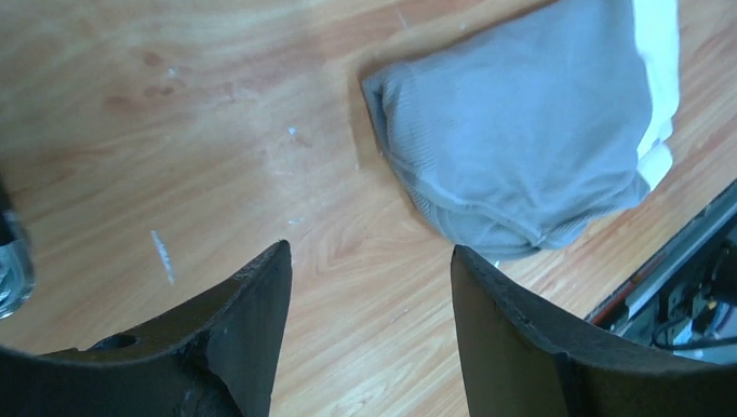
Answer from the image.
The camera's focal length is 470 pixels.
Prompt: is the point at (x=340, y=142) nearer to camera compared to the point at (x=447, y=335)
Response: yes

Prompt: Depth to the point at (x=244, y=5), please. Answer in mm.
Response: 172 millimeters

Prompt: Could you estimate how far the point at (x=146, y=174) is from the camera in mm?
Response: 168 millimeters

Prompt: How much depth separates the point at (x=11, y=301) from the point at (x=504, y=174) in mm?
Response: 135 millimeters

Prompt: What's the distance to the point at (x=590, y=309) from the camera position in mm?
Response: 376 millimeters

